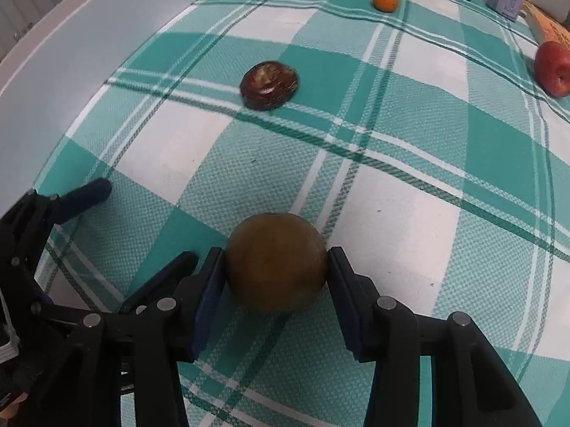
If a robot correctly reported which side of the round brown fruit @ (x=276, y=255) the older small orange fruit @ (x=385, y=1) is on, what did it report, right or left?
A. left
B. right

B.

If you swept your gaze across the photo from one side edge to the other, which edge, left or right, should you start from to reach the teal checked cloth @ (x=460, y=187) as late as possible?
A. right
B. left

B.

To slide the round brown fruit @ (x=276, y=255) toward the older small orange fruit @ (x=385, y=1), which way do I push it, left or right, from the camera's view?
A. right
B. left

A.

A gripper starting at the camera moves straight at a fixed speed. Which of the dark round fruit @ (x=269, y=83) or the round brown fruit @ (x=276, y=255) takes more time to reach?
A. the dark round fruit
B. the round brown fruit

A.

